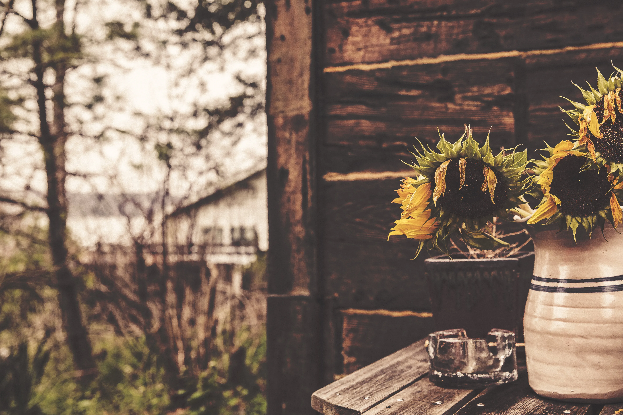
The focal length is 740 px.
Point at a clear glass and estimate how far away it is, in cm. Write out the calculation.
Position in the image: (472, 358)
Endpoints: (429, 359), (515, 358)
Size in pixels = sqrt((515 - 429)**2 + (359 - 358)**2) = 86 px
Physical size ~ 11.4 cm
Distance from the camera = focal length * physical size / size in pixels = 740 * 11.4 / 86 = 98.1 cm
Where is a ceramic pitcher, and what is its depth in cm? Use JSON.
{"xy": [594, 311], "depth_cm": 87.5}
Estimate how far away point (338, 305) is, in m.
1.460
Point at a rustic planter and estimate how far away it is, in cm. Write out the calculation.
Position in the image: (476, 292)
Endpoints: (428, 291), (519, 294)
Size in pixels = sqrt((519 - 428)**2 + (294 - 291)**2) = 91 px
Physical size ~ 13.2 cm
Distance from the camera = focal length * physical size / size in pixels = 740 * 13.2 / 91 = 107.3 cm
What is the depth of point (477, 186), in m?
0.863
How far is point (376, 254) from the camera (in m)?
1.428
